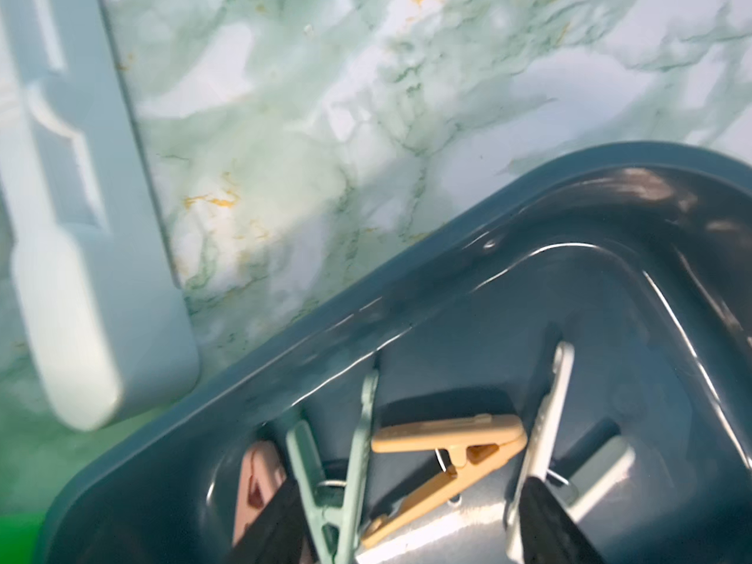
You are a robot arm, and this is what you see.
[request] If something struck the blue tray at (730, 225) on its left as seen in the photo, would the blue tray at (730, 225) move toward the edge or the middle of the frame?
[reply] the edge
[request] To slide the blue tray at (730, 225) away from the centre of the photo, which side of it should you push on, right or left?
[reply] left
